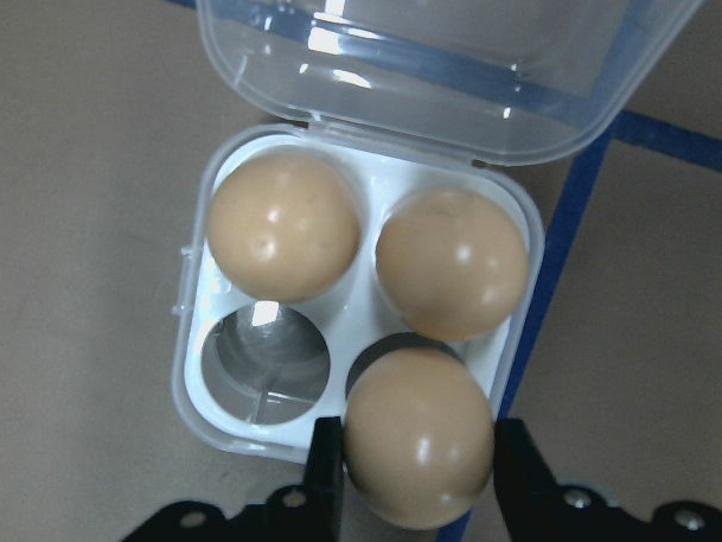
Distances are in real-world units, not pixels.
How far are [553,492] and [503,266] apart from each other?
0.182 ft

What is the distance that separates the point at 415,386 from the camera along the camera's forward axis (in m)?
0.144

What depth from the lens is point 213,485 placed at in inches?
8.42

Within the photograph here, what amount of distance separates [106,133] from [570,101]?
0.521ft

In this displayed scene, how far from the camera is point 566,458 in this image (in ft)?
0.691

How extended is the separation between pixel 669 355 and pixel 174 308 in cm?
18.3

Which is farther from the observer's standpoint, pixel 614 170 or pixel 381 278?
pixel 614 170

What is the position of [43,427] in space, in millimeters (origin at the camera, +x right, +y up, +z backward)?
(-121, -60, -210)

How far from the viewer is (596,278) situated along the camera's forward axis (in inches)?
7.78

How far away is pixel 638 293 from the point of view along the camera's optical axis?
7.82 inches

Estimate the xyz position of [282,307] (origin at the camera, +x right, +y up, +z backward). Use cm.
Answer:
(-2.7, -1.3, -19.1)

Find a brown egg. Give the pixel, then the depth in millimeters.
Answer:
(420,437), 135 millimeters

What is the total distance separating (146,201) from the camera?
0.194 meters

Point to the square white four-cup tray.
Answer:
[209, 380]

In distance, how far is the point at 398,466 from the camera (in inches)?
5.31

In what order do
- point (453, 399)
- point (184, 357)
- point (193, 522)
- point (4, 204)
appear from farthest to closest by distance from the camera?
1. point (4, 204)
2. point (184, 357)
3. point (453, 399)
4. point (193, 522)

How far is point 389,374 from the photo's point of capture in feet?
0.490

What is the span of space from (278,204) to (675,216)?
5.65 inches

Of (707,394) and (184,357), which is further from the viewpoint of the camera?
(707,394)
